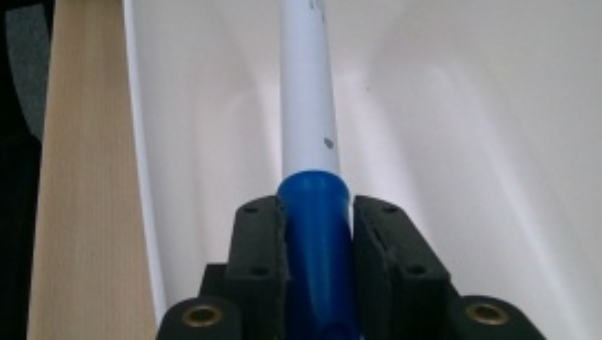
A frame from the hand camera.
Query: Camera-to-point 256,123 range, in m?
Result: 0.28m
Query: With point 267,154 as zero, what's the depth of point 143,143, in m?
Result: -0.18m
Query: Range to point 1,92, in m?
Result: 0.42m
